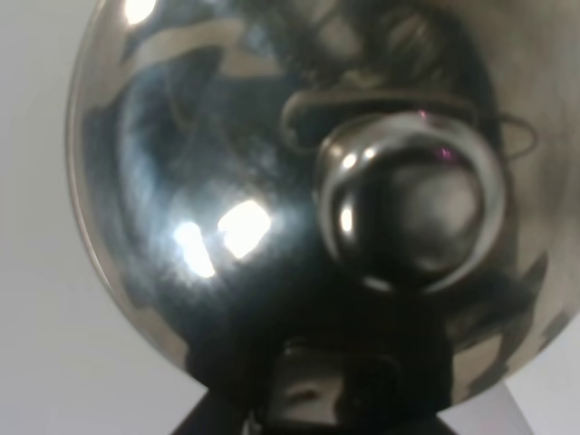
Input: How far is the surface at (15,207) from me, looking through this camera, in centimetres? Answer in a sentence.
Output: The camera is separated from the surface at (15,207) by 28.7 centimetres.
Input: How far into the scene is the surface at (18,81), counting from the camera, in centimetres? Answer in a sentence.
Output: The estimated depth of the surface at (18,81) from the camera is 27.5 centimetres.
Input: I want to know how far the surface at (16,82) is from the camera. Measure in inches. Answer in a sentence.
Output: The camera is separated from the surface at (16,82) by 10.8 inches.
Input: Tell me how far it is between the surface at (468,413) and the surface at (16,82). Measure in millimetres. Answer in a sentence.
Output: The straight-line distance between the surface at (468,413) and the surface at (16,82) is 369 millimetres.
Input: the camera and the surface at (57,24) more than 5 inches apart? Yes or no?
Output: yes
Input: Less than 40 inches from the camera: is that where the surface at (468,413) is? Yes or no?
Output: yes
